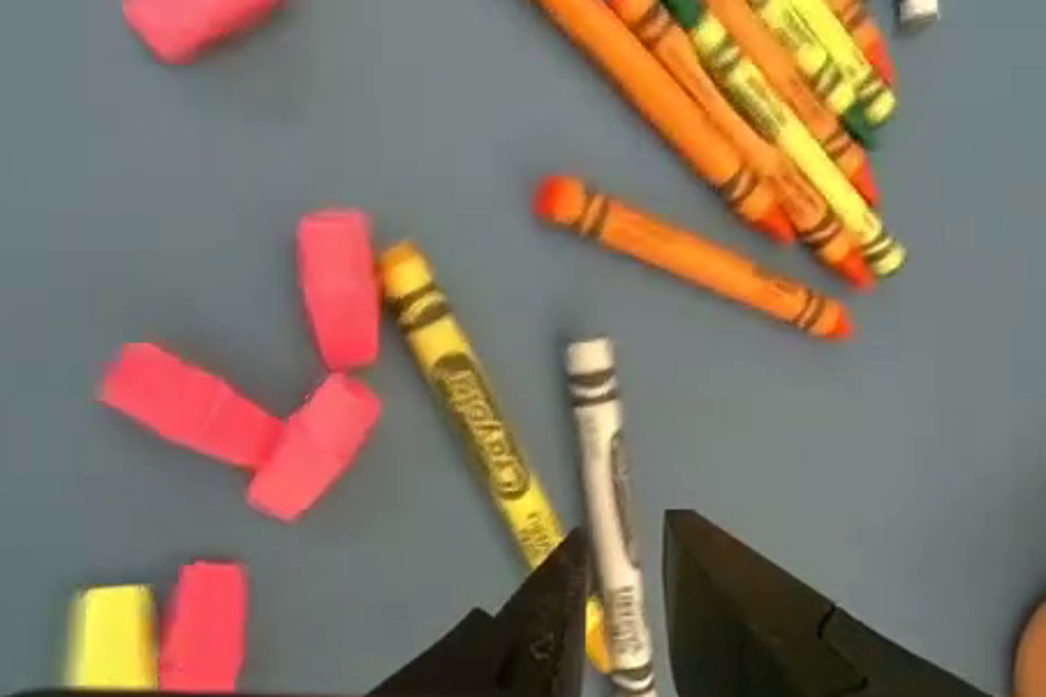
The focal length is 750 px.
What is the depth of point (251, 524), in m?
0.12
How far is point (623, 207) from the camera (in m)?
0.14
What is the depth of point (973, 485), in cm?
21.6
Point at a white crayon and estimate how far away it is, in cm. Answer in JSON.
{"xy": [588, 353], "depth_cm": 14.3}
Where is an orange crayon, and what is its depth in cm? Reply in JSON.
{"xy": [572, 207], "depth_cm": 13.9}
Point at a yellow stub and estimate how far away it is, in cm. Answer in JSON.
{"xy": [109, 640], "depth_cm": 10.6}
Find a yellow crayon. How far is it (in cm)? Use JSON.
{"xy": [450, 364], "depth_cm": 12.8}
